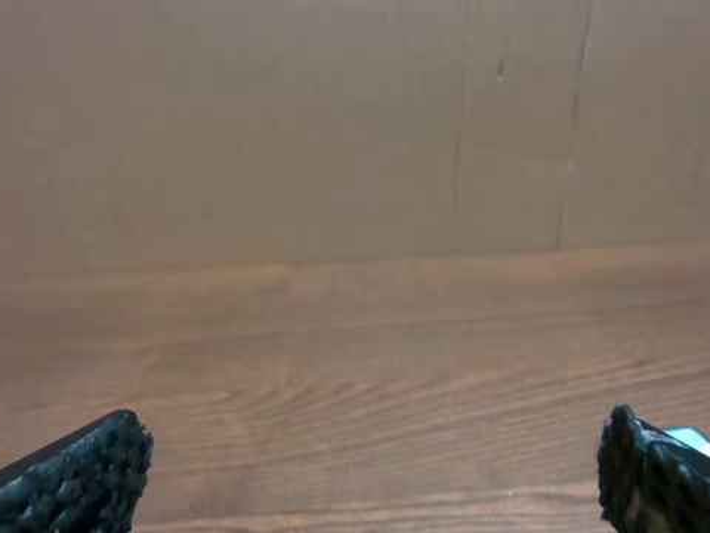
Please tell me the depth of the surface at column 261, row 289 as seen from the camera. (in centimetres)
Approximately 58.6 centimetres.
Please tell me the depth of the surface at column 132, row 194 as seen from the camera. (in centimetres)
Approximately 60.2 centimetres.
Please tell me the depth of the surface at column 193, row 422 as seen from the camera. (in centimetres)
Approximately 38.2 centimetres.
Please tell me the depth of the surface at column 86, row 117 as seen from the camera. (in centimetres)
Approximately 56.6 centimetres.
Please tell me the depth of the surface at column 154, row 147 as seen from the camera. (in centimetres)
Approximately 58.0 centimetres.
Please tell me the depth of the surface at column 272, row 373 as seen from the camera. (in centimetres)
Approximately 43.2 centimetres.
